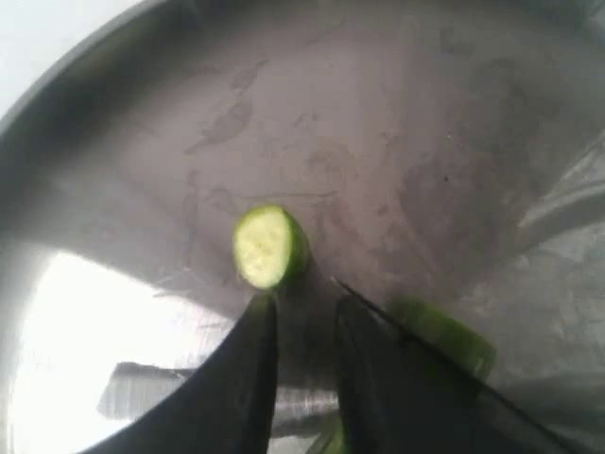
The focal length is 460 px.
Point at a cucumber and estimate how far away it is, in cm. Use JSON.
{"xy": [269, 240], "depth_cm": 12.3}
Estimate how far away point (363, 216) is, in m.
0.141
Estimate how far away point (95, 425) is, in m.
0.126
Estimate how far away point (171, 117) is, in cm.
14.2
